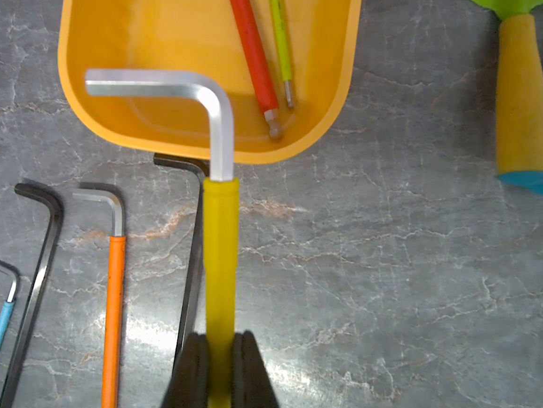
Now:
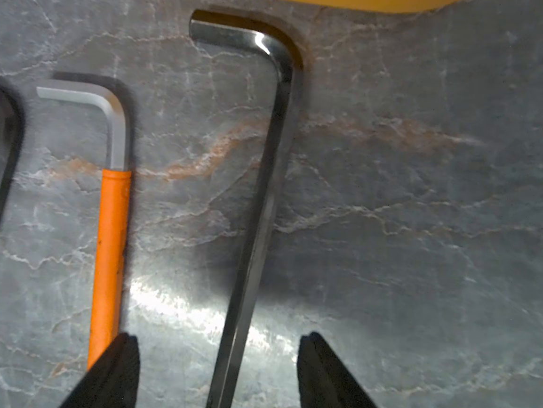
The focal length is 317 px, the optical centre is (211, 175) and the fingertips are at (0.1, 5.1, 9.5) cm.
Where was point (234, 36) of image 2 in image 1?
[176, 164]
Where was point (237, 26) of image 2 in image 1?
[177, 160]
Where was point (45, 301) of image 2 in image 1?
[77, 316]
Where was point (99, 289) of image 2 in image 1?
[111, 304]
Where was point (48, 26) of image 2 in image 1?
[77, 157]
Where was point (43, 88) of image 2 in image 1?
[75, 194]
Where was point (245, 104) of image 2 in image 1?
[186, 196]
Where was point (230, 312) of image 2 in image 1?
[183, 311]
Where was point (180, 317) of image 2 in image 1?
[156, 318]
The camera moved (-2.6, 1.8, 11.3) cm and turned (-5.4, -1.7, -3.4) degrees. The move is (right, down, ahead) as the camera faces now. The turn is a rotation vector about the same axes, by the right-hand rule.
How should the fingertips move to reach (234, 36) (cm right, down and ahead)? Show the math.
Same point in image 1: (176, 164)
Lens distortion: small, but non-square pixels can throw off triangulation
Estimated depth: about 12.0 cm
Right of the camera: about 0.8 cm
Down from the camera: about -4.9 cm
Offset = (right, down, depth) - fingertips = (0.8, -4.9, 12.0) - (0.1, 5.1, 9.5) = (0.7, -10.0, 2.5) cm
Between the fingers? no
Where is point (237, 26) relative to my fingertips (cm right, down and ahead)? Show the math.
Same point in image 1: (177, 160)
Lens distortion: small
Corrected for the turn = (177, 160) rotated by (5.4, 1.7, 3.4) degrees = (188, 128)
Shift in y = 128 - 26 = 102 px
Pixels from centre = 128 - 175 = -47 px
Depth = (focal length * move down - pixels from centre * move ahead) / shift = (317 * 1.8 - (-47) * 11.3) / 102 = (570.6 - (-531.1)) / 102 = 1101.7 / 102 = 10.8 cm
Right of the camera: about 0.9 cm
Down from the camera: about -4.7 cm
Offset = (right, down, depth) - fingertips = (0.9, -4.7, 10.8) - (0.1, 5.1, 9.5) = (0.8, -9.8, 1.3) cm
Between the fingers? no
